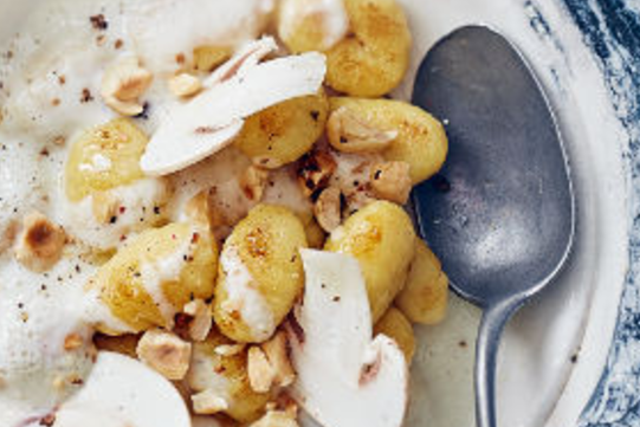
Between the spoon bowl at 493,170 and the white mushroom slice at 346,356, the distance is 58 mm.
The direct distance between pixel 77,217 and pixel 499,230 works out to 98 mm.
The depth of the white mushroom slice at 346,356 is 380 mm.
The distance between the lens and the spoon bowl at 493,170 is 394 mm.
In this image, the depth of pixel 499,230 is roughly 392 mm.
